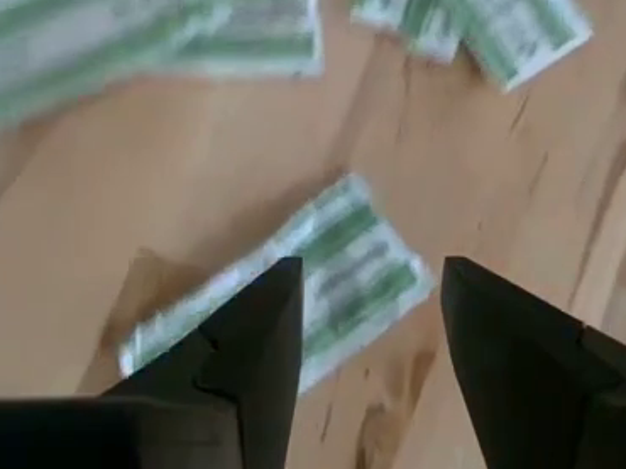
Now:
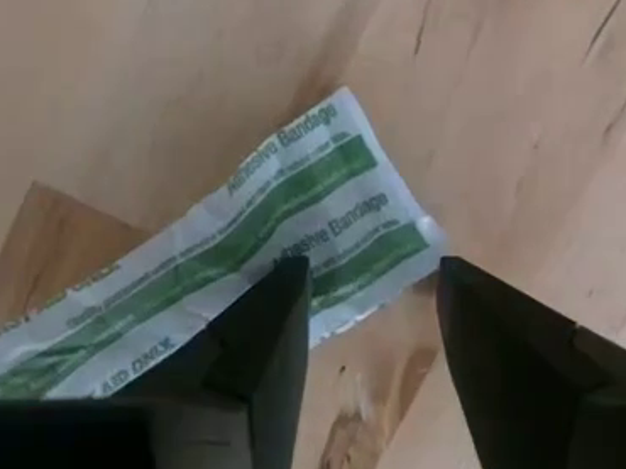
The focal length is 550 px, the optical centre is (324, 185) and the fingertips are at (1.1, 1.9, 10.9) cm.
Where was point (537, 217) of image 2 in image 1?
[492, 249]
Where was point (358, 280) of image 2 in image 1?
[375, 305]
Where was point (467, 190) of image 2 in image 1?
[442, 235]
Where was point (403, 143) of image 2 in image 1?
[395, 206]
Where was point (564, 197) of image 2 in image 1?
[509, 233]
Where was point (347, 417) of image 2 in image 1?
[374, 409]
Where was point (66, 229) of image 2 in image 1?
[164, 274]
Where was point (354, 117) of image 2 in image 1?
[361, 190]
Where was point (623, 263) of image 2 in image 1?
[557, 276]
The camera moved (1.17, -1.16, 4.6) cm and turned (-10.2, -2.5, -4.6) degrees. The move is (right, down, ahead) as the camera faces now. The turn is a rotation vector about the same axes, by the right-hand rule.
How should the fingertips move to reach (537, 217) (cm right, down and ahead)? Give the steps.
Same point in image 1: (492, 249)
Lens distortion: small
Corrected for the turn = (492, 249) rotated by (10.2, 2.5, 4.6) degrees = (516, 165)
Disparity in y = 165 - 217 = -52 px
Pixels from centre = 165 - 185 = -20 px
Depth = (focal length · move down - pixels from centre · move ahead) / disparity = (550 · (-1.16) - (-20) · 4.6) / (-52) = (-638 - (-92)) / (-52) = -546 / (-52) = 10.5 cm
Right of the camera = (x - centre x) · depth / focal length = (537 - 324) · 10.5 / 550 = 4.1 cm
Down from the camera = (y - centre y) · depth / focal length = (217 - 185) · 10.5 / 550 = 0.6 cm
From the fingertips = (right, down, depth) - fingertips = (4.1, 0.6, 10.5) - (1.1, 1.9, 10.9) = (3.0, -1.3, -0.4) cm
Between the fingers? maybe
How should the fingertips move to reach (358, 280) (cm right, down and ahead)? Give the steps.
Same point in image 1: (375, 305)
Lens distortion: small
Corrected for the turn = (375, 305) rotated by (10.2, 2.5, 4.6) degrees = (392, 210)
Disparity in y = 210 - 280 = -70 px
Pixels from centre = 210 - 185 = 25 px
Depth = (focal length · move down - pixels from centre · move ahead) / disparity = (550 · (-1.16) - 25 · 4.6) / (-70) = (-638 - 115) / (-70) = -753 / (-70) = 10.8 cm
Right of the camera = (x - centre x) · depth / focal length = (358 - 324) · 10.8 / 550 = 0.7 cm
Down from the camera = (y - centre y) · depth / focal length = (280 - 185) · 10.8 / 550 = 1.9 cm
From the fingertips = (right, down, depth) - fingertips = (0.7, 1.9, 10.8) - (1.1, 1.9, 10.9) = (-0.4, 0.0, -0.1) cm
Between the fingers? yes
